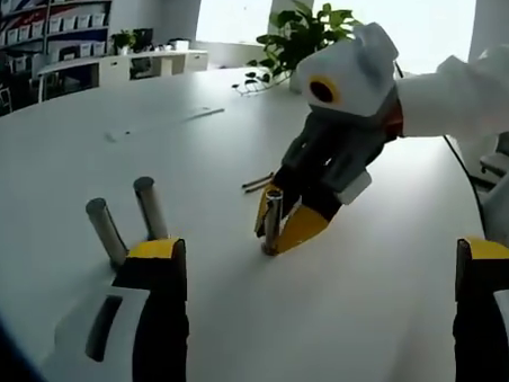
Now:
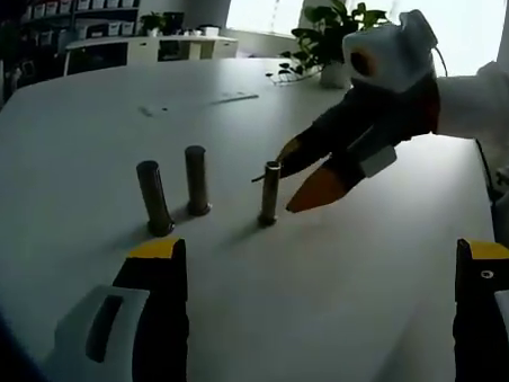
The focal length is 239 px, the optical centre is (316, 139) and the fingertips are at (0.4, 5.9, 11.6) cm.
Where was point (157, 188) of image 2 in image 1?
[109, 227]
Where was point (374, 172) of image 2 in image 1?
[352, 199]
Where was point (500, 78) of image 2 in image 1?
[461, 71]
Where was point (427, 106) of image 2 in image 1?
[392, 119]
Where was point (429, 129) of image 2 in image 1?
[396, 134]
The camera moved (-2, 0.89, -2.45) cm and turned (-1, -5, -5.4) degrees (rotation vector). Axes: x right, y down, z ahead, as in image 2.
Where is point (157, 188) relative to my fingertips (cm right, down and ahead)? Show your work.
In image 1: (109, 227)
Lens distortion: too large to triangulate
Depth: about 15.3 cm
Right of the camera: about -12.4 cm
Down from the camera: about 3.9 cm
Offset = (right, down, depth) - fingertips = (-12.4, 3.9, 15.3) - (0.4, 5.9, 11.6) = (-12.8, -2.0, 3.7) cm
Is that point where the fingertips would close? no
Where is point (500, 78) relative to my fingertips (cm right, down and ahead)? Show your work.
In image 1: (461, 71)
Lens distortion: too large to triangulate
Depth: about 19.1 cm
Right of the camera: about 19.4 cm
Down from the camera: about -6.4 cm
Offset = (right, down, depth) - fingertips = (19.4, -6.4, 19.1) - (0.4, 5.9, 11.6) = (19.0, -12.3, 7.5) cm
Is that point where the fingertips would close? no
